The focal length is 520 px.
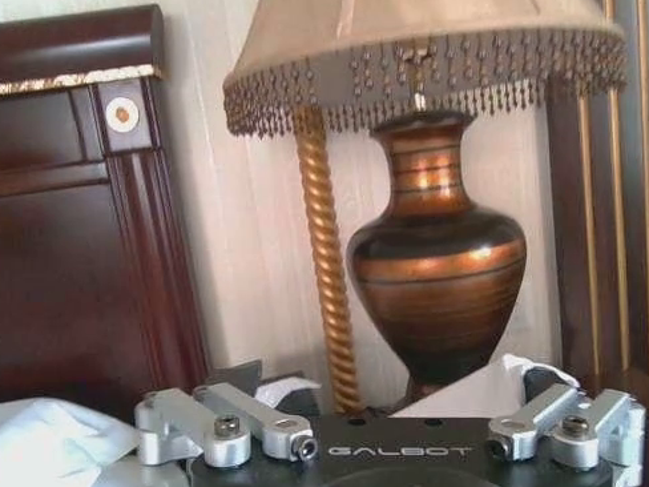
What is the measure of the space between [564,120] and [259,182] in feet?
1.57

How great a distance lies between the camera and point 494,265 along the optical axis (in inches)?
19.58

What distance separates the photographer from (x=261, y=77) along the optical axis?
45.2 centimetres

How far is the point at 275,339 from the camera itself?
842mm

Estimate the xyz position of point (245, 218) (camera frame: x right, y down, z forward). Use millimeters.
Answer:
(-120, -37, 806)

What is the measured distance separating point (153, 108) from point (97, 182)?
132 millimetres

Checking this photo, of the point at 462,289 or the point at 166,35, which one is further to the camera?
the point at 166,35

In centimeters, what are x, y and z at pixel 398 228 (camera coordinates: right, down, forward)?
(7.6, -1.6, 53.2)

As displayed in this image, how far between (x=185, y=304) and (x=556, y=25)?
1.913 ft

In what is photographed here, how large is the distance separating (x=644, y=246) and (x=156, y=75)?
78.6 centimetres

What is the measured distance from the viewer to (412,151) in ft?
1.74

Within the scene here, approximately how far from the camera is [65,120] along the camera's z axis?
0.71 m

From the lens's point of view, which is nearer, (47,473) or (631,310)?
(47,473)

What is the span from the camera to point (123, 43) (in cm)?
66.3

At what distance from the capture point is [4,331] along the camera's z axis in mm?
770

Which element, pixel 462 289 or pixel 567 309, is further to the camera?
pixel 567 309

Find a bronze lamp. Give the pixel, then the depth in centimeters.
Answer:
(434,131), 52.0 centimeters

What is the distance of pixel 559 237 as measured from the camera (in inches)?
32.88
